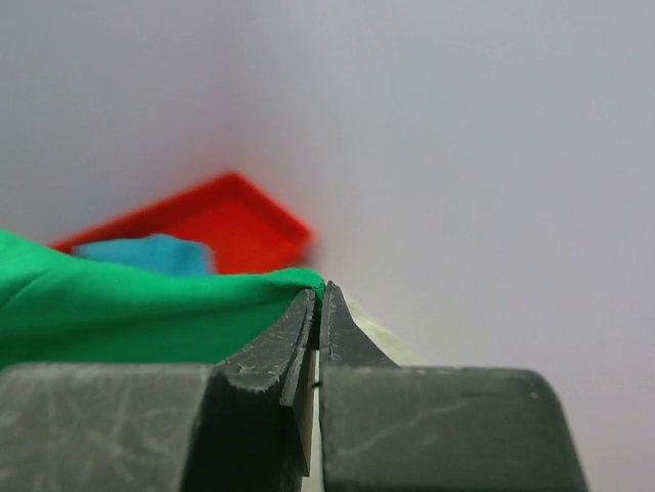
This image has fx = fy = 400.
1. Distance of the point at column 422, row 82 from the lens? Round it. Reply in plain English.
54cm, roughly.
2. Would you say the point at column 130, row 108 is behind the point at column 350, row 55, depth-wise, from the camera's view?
Yes.
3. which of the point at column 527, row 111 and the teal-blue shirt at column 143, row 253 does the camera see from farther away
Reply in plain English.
Probably the teal-blue shirt at column 143, row 253.
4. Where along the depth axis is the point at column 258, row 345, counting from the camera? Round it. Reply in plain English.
Somewhere near 9cm.
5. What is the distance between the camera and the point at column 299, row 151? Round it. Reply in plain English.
Roughly 77cm.
